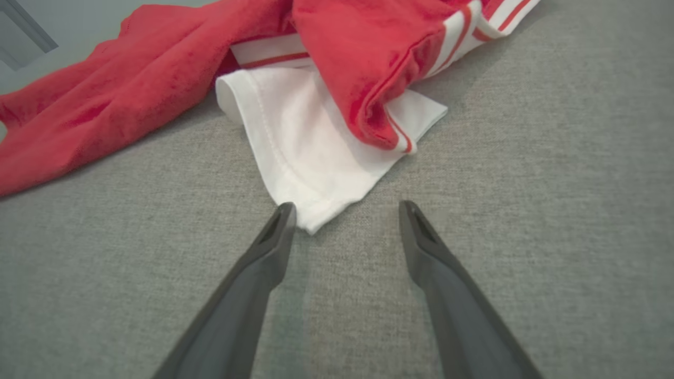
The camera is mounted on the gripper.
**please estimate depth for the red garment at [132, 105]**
The distance from the camera to the red garment at [132, 105] is 14.6 centimetres.

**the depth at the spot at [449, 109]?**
The z-distance from the camera to the spot at [449, 109] is 13.1 centimetres.

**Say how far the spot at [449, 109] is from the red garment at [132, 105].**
distance from the spot at [449, 109] to the red garment at [132, 105] is roughly 17.6 centimetres

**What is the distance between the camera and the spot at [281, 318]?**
The range from the camera to the spot at [281, 318] is 9.8 centimetres.

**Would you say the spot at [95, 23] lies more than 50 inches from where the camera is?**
No

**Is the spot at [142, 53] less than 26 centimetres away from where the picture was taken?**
Yes

